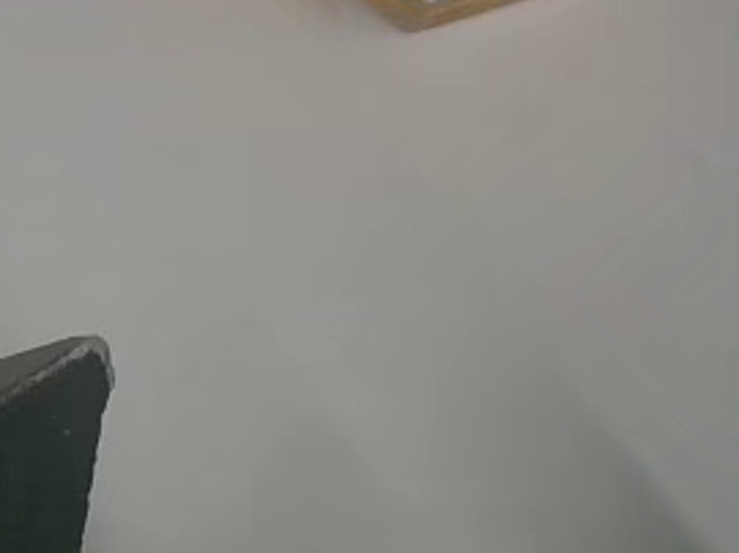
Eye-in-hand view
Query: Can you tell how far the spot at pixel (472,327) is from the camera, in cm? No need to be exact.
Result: ~15 cm
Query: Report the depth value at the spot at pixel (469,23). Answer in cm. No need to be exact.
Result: ~20 cm
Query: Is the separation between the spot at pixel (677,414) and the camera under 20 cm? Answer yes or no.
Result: yes
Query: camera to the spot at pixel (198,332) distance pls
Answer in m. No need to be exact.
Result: ~0.15 m
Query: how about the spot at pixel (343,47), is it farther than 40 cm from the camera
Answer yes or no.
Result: no
